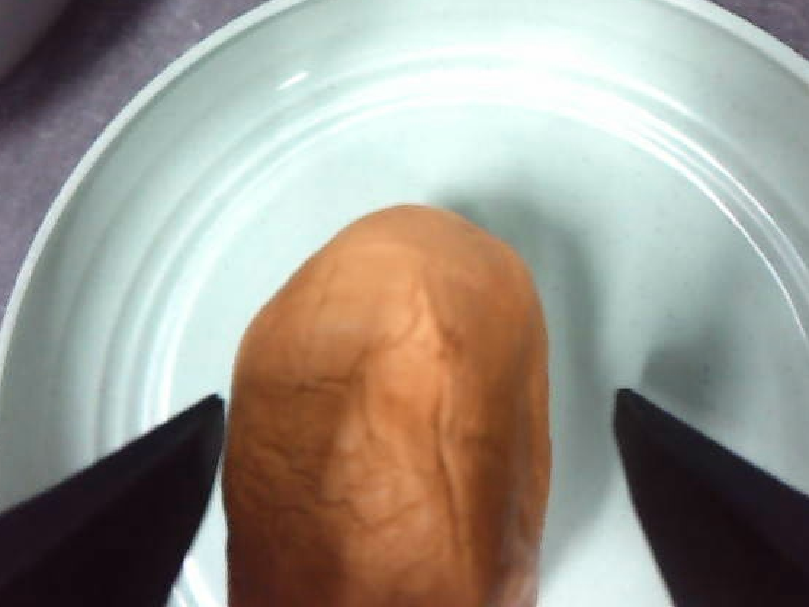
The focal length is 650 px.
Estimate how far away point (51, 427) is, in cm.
15.5
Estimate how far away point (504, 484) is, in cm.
9.3
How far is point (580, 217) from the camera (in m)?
0.145
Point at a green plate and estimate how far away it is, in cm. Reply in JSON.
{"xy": [674, 170], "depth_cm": 13.9}
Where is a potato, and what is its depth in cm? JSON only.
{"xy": [387, 458], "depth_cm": 8.5}
